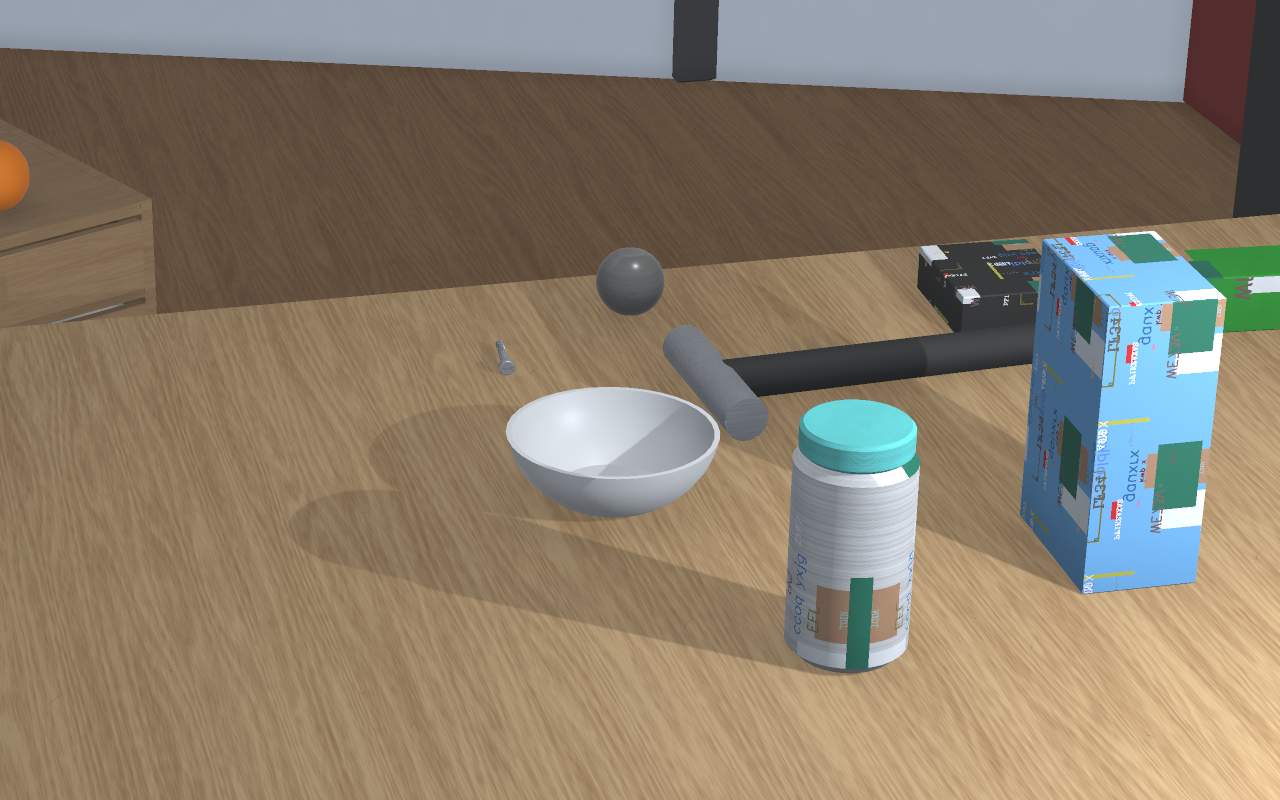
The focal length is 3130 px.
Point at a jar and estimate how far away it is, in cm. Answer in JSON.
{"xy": [851, 536], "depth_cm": 151.9}
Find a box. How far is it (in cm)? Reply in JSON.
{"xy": [981, 283], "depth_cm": 194.3}
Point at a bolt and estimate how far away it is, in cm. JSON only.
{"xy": [504, 362], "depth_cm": 186.9}
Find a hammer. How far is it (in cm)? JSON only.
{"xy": [831, 367], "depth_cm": 184.9}
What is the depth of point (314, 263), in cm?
445.4
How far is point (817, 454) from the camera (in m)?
1.513
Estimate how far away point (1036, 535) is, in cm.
169.6
